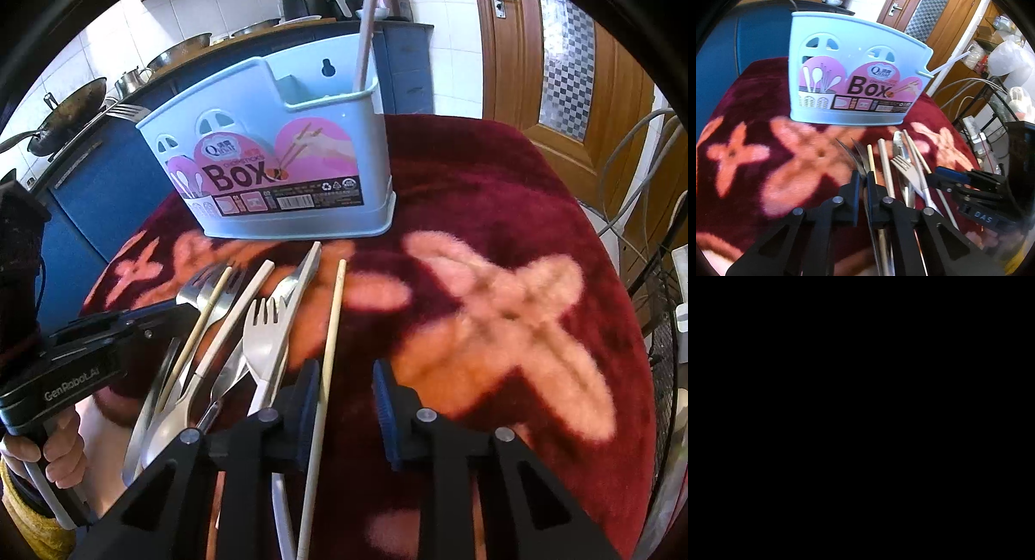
1. Which of the surface at x=459, y=197 and the white-handled fork @ x=265, y=341 is the camera farther from? Use a full sentence.
Of the surface at x=459, y=197 and the white-handled fork @ x=265, y=341, the more distant from the viewpoint is the surface at x=459, y=197.
2. Checking: how far is the knife @ x=301, y=276 from my camera right now in millimeters? Use a full sentence.
Along the camera's viewing axis, the knife @ x=301, y=276 is 149 mm out.
3. Where along the depth axis is the surface at x=425, y=420, counting from the camera in millimeters? Use a full sentence.
The camera depth at the surface at x=425, y=420 is 76 mm.
4. From the camera, how far is the surface at x=539, y=195 in millimeters? Use a full sentence.
The image puts the surface at x=539, y=195 at a depth of 190 mm.
5. Need depth of the surface at x=524, y=196 from the camera. Report lengths in millimeters. Use a full sentence.
The surface at x=524, y=196 lies at roughly 191 mm from the camera.
6. Please report the distance between the lens and the surface at x=169, y=141. Report lengths in millimeters. Use a full sentence.
The camera is separated from the surface at x=169, y=141 by 141 mm.
7. Estimate, in the real 3D scene, the distance from the white-handled fork @ x=265, y=341 to the knife @ x=301, y=276. Report lengths in millimeters. Use a full sentence.
Between the white-handled fork @ x=265, y=341 and the knife @ x=301, y=276, the distance is 42 mm.
